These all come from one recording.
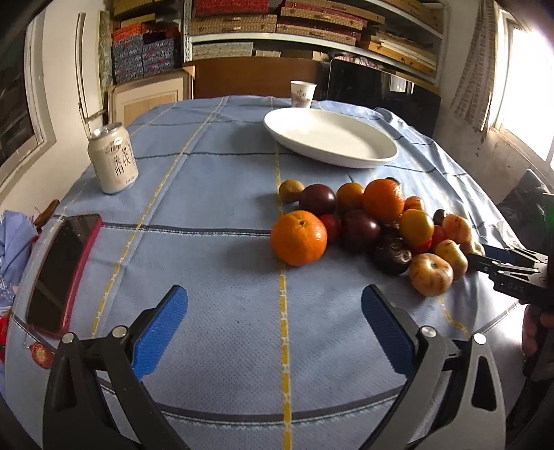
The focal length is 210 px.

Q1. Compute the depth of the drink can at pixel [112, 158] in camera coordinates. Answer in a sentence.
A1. The depth of the drink can at pixel [112, 158] is 8.1 inches.

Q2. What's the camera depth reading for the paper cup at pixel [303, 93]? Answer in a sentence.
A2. Relative to the camera, the paper cup at pixel [303, 93] sits at a depth of 19.6 inches.

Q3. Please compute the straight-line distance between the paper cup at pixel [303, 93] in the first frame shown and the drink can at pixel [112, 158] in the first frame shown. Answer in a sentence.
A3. As the crow flies, the paper cup at pixel [303, 93] in the first frame shown to the drink can at pixel [112, 158] in the first frame shown is 19.5 inches.

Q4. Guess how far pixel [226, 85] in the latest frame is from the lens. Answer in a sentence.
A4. Pixel [226, 85] in the latest frame is at a depth of 43.9 inches.

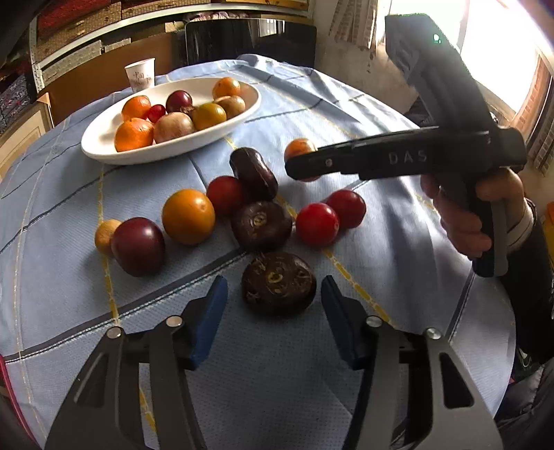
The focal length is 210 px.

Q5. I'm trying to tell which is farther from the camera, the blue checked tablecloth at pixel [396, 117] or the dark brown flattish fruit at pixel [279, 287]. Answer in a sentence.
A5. Of the two, the blue checked tablecloth at pixel [396, 117] and the dark brown flattish fruit at pixel [279, 287], the farther is the blue checked tablecloth.

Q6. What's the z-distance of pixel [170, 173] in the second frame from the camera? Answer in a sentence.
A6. The camera is separated from pixel [170, 173] in the second frame by 7.5 inches.

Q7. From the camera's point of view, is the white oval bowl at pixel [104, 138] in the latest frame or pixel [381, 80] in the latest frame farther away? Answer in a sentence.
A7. Of pixel [381, 80] in the latest frame and the white oval bowl at pixel [104, 138] in the latest frame, the more remote from the camera is pixel [381, 80] in the latest frame.

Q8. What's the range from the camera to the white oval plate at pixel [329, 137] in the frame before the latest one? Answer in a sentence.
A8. From the lens, the white oval plate at pixel [329, 137] in the frame before the latest one is about 15.5 inches away.

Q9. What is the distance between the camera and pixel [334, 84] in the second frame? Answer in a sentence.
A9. Seen from the camera, pixel [334, 84] in the second frame lies at a depth of 15.4 inches.

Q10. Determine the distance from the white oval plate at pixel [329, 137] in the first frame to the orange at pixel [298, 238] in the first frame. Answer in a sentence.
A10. The distance from the white oval plate at pixel [329, 137] in the first frame to the orange at pixel [298, 238] in the first frame is 12.4 inches.

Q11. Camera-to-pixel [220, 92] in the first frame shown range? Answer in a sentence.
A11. Pixel [220, 92] in the first frame shown appears at a camera distance of 45.0 inches.

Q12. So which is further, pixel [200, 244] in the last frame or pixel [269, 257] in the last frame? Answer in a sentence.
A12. Of pixel [200, 244] in the last frame and pixel [269, 257] in the last frame, the camera is farther from pixel [200, 244] in the last frame.

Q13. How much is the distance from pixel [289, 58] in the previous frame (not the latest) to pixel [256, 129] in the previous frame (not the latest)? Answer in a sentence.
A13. In the real scene, pixel [289, 58] in the previous frame (not the latest) and pixel [256, 129] in the previous frame (not the latest) are separated by 42.9 inches, point to point.

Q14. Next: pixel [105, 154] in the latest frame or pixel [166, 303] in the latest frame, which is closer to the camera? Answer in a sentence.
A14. Of pixel [166, 303] in the latest frame and pixel [105, 154] in the latest frame, the one nearer the lens is pixel [166, 303] in the latest frame.

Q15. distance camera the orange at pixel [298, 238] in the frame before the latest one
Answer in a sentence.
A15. The distance between the camera and the orange at pixel [298, 238] in the frame before the latest one comes out to 6.4 inches.

